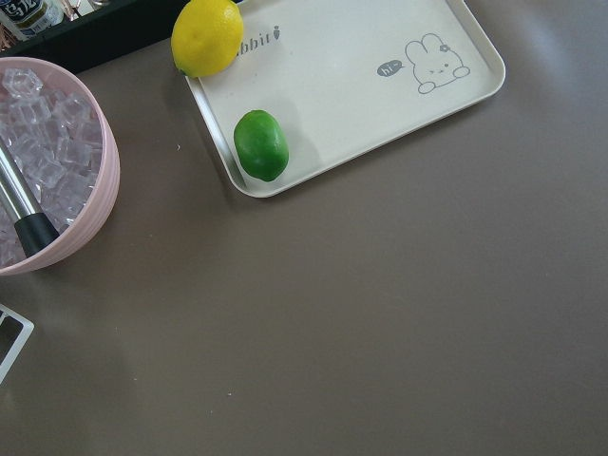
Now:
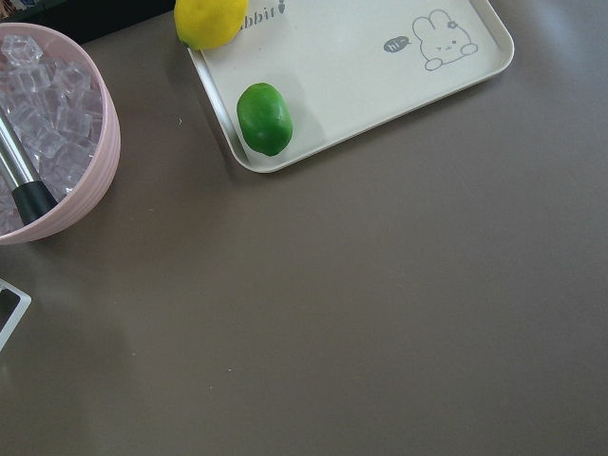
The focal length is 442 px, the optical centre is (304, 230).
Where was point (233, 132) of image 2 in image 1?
[230, 158]
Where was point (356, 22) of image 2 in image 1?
[350, 47]
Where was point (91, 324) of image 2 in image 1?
[93, 350]
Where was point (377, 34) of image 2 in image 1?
[371, 58]
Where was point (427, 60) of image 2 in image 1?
[420, 83]
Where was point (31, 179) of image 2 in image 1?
[33, 210]
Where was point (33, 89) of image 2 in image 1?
[34, 121]
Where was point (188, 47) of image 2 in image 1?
[185, 75]
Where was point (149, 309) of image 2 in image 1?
[150, 334]
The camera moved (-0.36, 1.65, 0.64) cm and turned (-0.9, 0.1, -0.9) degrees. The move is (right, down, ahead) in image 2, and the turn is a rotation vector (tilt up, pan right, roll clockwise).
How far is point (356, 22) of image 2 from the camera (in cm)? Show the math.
In image 1: (350, 47)
Lens distortion: small
Corrected for the turn = (350, 47) rotated by (0.9, -0.1, 0.9) degrees = (352, 40)
Disparity in y = 40 - 22 = 18 px
Pixels from centre = 40 - 230 = -190 px
Depth = (focal length * move down - pixels from centre * move ahead) / disparity = (442 * 1.65 - (-190) * 0.64) / 18 = (729.3 - (-121.6)) / 18 = 850.9 / 18 = 47.3 cm
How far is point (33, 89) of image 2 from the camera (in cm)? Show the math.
In image 1: (34, 121)
Lens distortion: small
Corrected for the turn = (34, 121) rotated by (0.9, -0.1, 0.9) degrees = (34, 109)
Disparity in y = 109 - 89 = 20 px
Pixels from centre = 109 - 230 = -121 px
Depth = (focal length * move down - pixels from centre * move ahead) / disparity = (442 * 1.65 - (-121) * 0.64) / 20 = (729.3 - (-77.44)) / 20 = 806.74 / 20 = 40.3 cm
